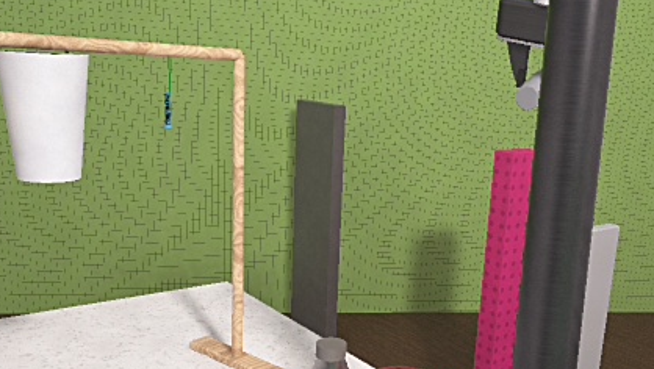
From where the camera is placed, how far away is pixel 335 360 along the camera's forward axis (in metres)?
0.663

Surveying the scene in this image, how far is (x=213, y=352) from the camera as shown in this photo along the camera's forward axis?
3.003ft

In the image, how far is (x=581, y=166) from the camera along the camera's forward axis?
16.77 inches

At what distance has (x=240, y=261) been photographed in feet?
2.881

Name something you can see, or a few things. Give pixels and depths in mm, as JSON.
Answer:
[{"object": "cup", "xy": [44, 111], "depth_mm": 637}]

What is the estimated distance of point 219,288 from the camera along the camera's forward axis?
120.3 cm

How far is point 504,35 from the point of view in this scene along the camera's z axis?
2.810 ft
